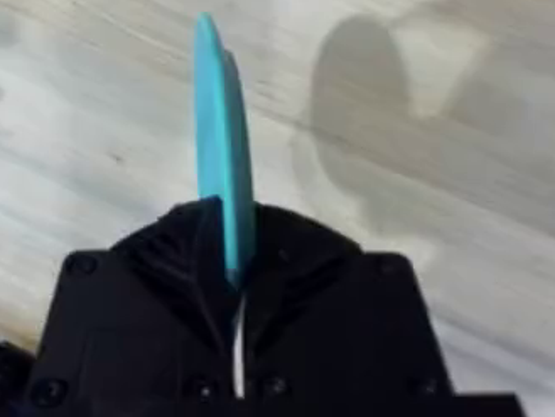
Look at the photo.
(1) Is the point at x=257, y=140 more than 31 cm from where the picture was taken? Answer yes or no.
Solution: yes
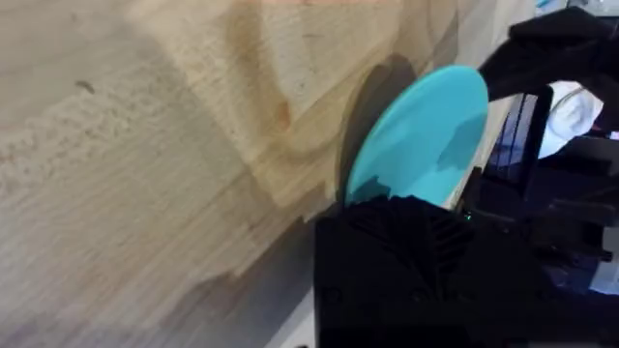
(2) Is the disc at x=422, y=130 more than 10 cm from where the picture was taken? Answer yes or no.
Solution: yes
